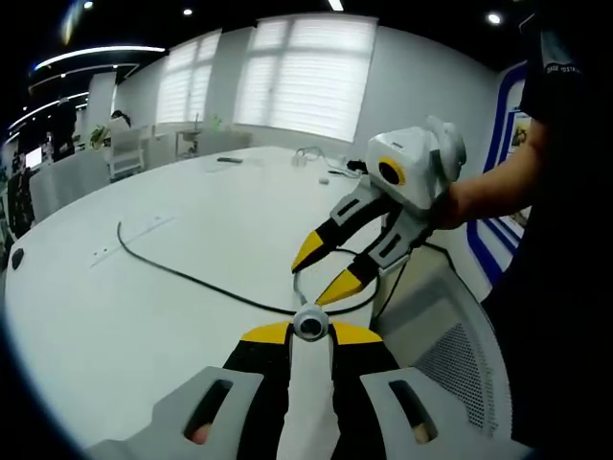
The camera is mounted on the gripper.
distance from the gland at (308, 323) to point (192, 330) is roughly two hundred forty-five millimetres
Comparing point (192, 330) and point (219, 308), the more distant object is point (219, 308).
The scene depth at the gland at (308, 323) is one hundred eighteen millimetres.
